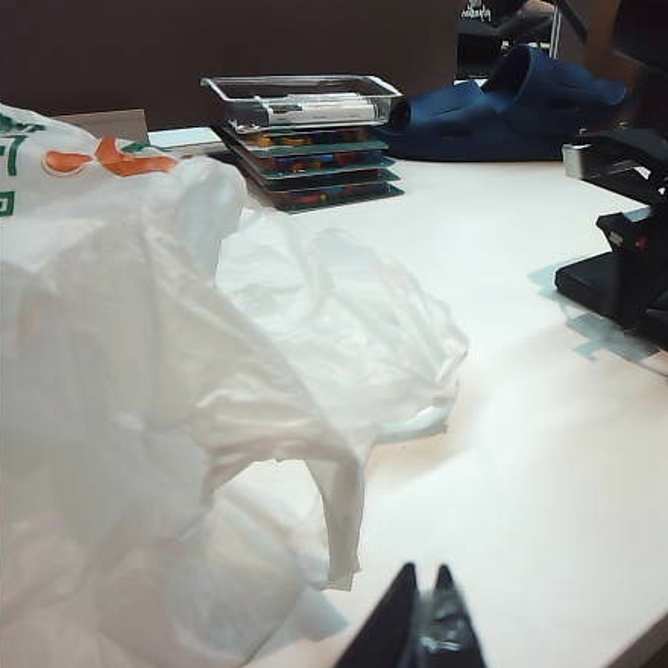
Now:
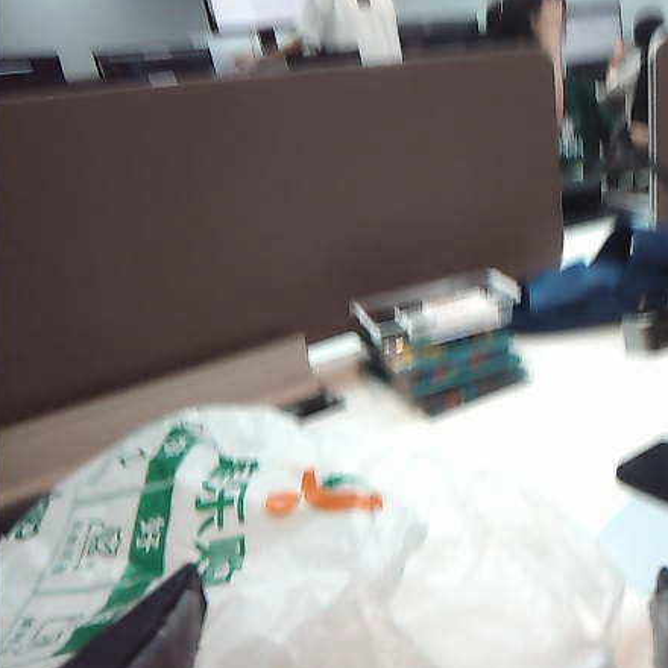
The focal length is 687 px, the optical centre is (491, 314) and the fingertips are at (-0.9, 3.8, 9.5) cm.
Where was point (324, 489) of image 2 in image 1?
[123, 153]
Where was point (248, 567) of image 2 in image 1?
[15, 219]
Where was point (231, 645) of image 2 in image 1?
out of view
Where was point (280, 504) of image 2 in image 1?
[64, 162]
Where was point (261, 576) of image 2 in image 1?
[28, 222]
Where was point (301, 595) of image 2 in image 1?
[72, 230]
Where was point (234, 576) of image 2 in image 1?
out of view
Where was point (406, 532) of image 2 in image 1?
[213, 173]
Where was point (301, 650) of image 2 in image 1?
[62, 277]
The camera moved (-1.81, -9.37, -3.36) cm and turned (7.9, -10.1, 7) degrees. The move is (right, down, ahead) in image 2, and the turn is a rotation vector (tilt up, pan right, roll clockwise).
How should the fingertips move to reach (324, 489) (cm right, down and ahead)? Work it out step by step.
Match in image 1: (123, 153)
Lens distortion: small
With the camera's turn undone = (123, 153) rotated by (-7.9, 10.1, -7) degrees = (262, 293)
Disparity in y = 293 − 489 = -196 px
Pixels from centre = 293 − 314 = -21 px
Depth = (focal length × move down − pixels from centre × move ahead) / disparity = (687 × (-9.37) − (-21) × (-3.36)) / (-196) = (-6437.19 − 70.56) / (-196) = -6507.75 / (-196) = 33.2 cm
Right of the camera = (x − centre x) × depth / focal length = (324 − 491) × 33.2 / 687 = -8.1 cm
Down from the camera = (y − centre y) × depth / focal length = (489 − 314) × 33.2 / 687 = 8.5 cm
From the fingertips = (right, down, depth) − fingertips = (-8.1, 8.5, 33.2) − (-0.9, 3.8, 9.5) = (-7.2, 4.7, 23.7) cm
Between the fingers? no
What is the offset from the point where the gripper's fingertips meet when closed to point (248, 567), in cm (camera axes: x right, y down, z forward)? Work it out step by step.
Match in image 1: (15, 219)
Lens distortion: small
With the camera's turn undone = (15, 219) rotated by (-7.9, 10.1, -7) degrees = (176, 365)
Disparity in y = 365 − 567 = -202 px
Pixels from centre = 365 − 314 = 51 px
Depth = (focal length × move down − pixels from centre × move ahead) / disparity = (687 × (-9.37) − 51 × (-3.36)) / (-202) = (-6437.19 − (-171.36)) / (-202) = -6265.83 / (-202) = 31.0 cm
Right of the camera = (x − centre x) × depth / focal length = (248 − 491) × 31.0 / 687 = -11.0 cm
Down from the camera = (y − centre y) × depth / focal length = (567 − 314) × 31.0 / 687 = 11.4 cm
From the fingertips = (right, down, depth) − fingertips = (-11.0, 11.4, 31.0) − (-0.9, 3.8, 9.5) = (-10.1, 7.6, 21.5) cm
Between the fingers? no
